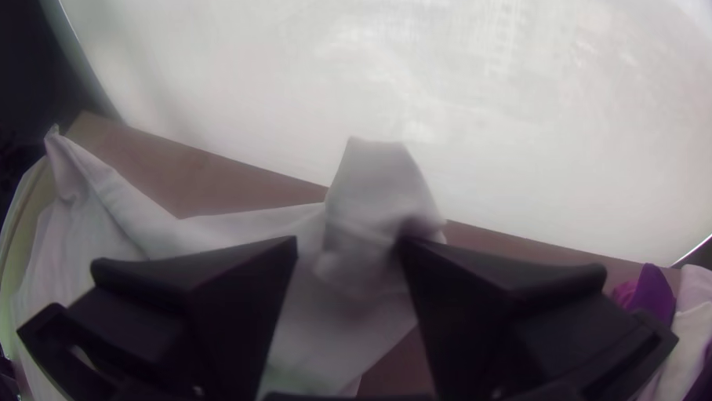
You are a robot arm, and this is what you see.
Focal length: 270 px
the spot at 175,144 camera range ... 23.7 cm.
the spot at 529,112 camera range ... 22.4 cm.
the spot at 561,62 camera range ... 20.1 cm.
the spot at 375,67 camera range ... 27.2 cm.
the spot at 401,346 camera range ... 13.5 cm.
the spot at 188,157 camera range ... 22.4 cm.
